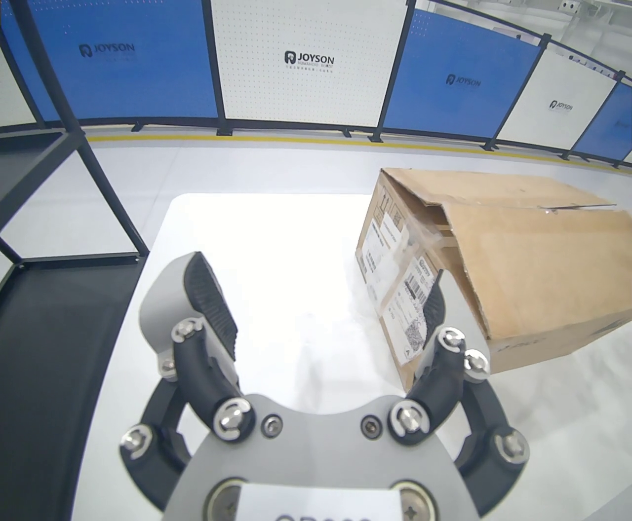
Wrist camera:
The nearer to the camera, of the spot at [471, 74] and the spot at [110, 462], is the spot at [110, 462].
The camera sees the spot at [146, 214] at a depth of 1.35 m.
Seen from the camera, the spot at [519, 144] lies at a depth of 2.85 m.
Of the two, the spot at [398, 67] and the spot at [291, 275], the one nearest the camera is the spot at [291, 275].
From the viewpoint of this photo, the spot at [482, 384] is 0.08 m away.
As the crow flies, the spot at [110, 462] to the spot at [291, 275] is 0.29 m.
